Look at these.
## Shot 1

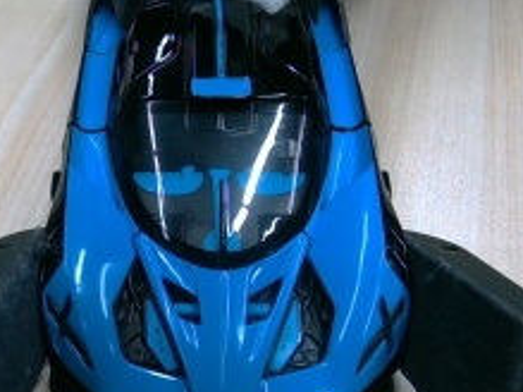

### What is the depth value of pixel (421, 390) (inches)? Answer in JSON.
{"answer_in": 3.4}

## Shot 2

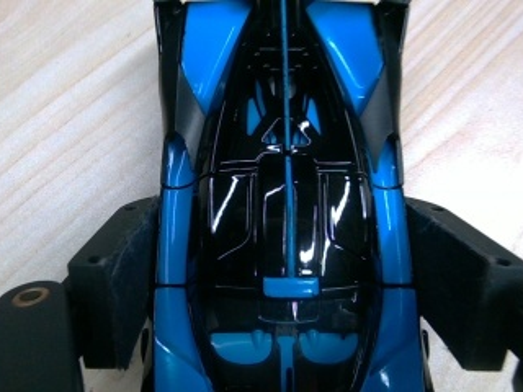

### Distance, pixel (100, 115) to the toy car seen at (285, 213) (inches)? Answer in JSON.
{"answer_in": 3.2}

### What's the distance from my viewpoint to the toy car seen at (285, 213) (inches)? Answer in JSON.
{"answer_in": 3.0}

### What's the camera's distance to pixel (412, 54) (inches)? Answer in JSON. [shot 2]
{"answer_in": 5.1}

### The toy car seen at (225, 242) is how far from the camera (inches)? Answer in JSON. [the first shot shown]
{"answer_in": 3.3}

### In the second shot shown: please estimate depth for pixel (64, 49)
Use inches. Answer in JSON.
{"answer_in": 5.0}

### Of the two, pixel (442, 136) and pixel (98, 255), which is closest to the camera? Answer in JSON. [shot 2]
{"answer": "pixel (98, 255)"}

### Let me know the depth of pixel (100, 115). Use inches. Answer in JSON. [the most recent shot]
{"answer_in": 4.8}

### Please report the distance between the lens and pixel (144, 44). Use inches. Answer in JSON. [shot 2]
{"answer_in": 5.0}

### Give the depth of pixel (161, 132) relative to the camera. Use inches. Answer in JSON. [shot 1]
{"answer_in": 3.6}

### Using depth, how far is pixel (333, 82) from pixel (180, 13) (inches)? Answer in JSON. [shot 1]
{"answer_in": 1.2}

